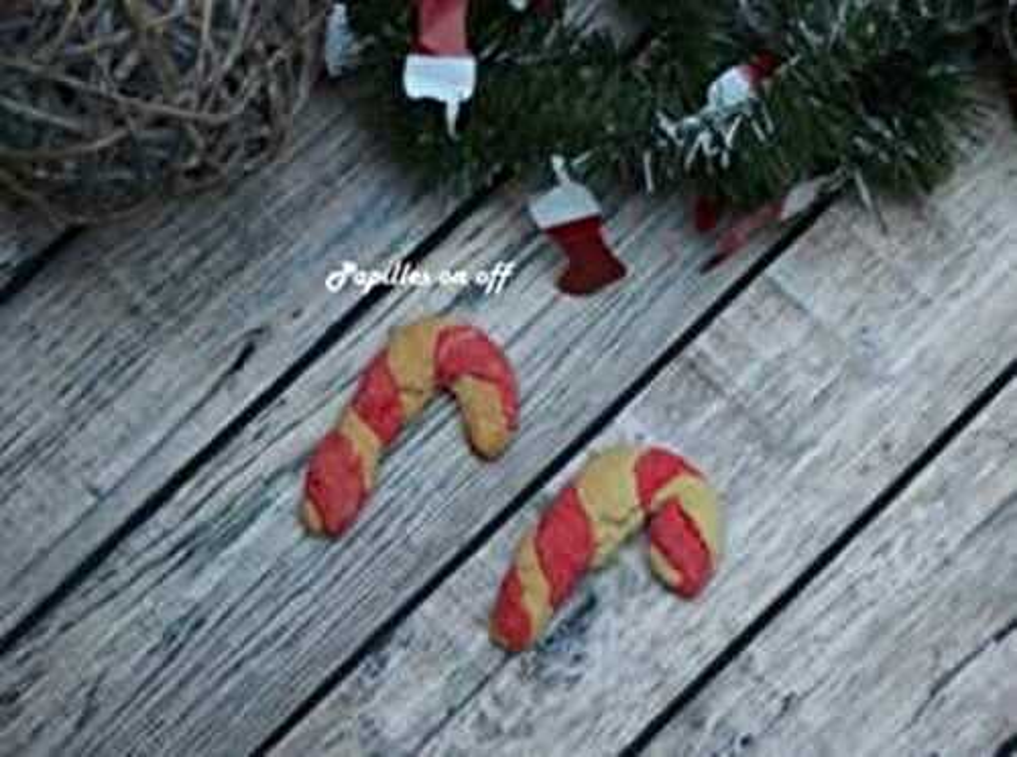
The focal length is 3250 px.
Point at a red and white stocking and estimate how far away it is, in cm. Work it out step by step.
Position in the image: (576, 235)
Endpoints: (554, 161), (599, 289)
Apparent size = √((599 - 554)² + (289 - 161)²) = 136 px
Actual size ≈ 4.5 cm
Distance from the camera = focal length · actual size / apparent size = 3250 · 4.5 / 136 = 107.5 cm
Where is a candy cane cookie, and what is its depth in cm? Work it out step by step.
Position in the image: (603, 534)
Endpoints: (491, 617), (704, 481)
Apparent size = √((704 - 491)² + (617 - 481)²) = 253 px
Actual size ≈ 8.2 cm
Distance from the camera = focal length · actual size / apparent size = 3250 · 8.2 / 253 = 105.3 cm
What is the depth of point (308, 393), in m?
1.076
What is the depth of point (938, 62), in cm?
103.5
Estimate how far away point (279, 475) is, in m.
1.070
